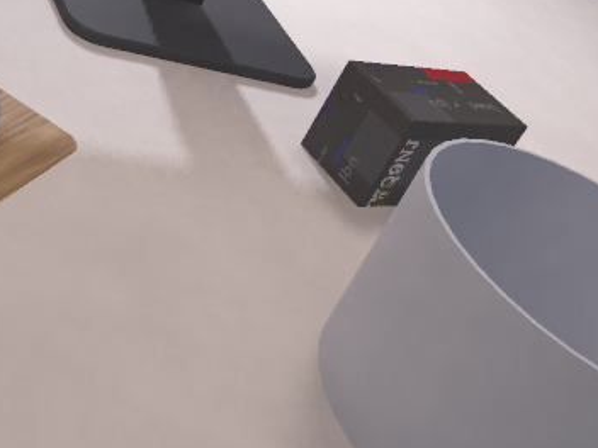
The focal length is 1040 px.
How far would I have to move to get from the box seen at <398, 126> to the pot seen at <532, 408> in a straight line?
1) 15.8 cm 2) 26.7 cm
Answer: 2
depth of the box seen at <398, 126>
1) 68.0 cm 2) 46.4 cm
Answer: 1
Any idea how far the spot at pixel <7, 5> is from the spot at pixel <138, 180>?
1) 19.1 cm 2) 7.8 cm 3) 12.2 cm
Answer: 1
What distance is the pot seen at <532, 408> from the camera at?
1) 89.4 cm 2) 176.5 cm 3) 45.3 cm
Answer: 3
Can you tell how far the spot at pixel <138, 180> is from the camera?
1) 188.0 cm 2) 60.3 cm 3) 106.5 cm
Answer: 2
